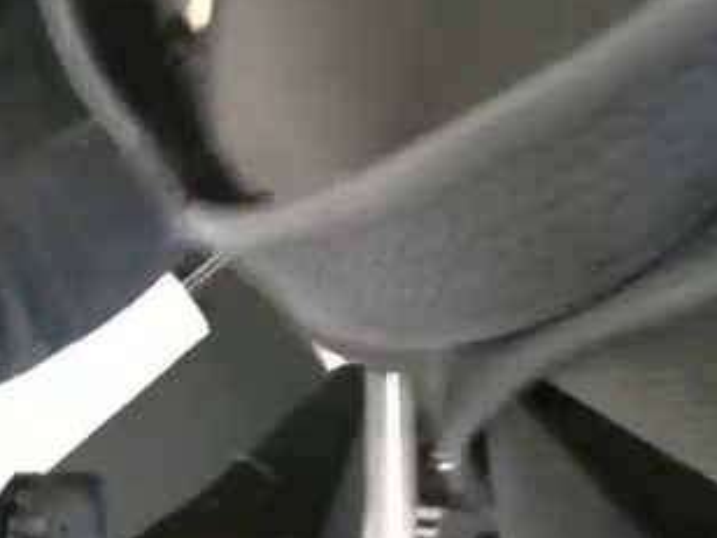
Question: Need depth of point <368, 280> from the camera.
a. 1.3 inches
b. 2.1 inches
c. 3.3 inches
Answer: c

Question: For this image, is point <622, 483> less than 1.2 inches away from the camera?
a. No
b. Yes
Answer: a

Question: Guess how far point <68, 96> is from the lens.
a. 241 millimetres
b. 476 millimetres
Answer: b

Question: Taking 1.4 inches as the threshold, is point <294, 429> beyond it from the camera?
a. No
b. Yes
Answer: b

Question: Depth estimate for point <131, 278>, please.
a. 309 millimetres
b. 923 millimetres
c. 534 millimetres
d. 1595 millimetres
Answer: c

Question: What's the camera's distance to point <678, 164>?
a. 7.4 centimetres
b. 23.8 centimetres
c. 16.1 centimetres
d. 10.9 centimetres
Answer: a

